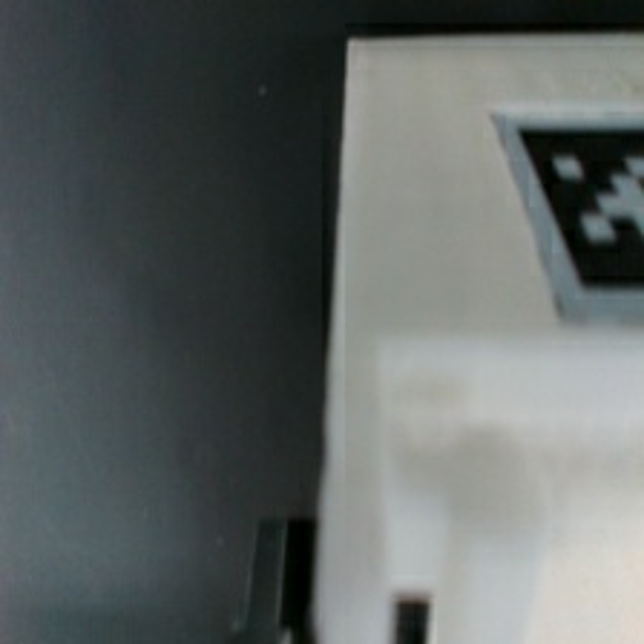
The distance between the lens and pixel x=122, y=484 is 11.1 centimetres.
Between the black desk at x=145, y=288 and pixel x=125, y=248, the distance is 0.6 centimetres.
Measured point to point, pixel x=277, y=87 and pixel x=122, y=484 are 7.0 centimetres apart.
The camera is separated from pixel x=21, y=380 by 10.3 centimetres.
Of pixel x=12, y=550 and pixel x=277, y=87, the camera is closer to pixel x=277, y=87.
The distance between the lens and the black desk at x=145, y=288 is 9.2 centimetres.
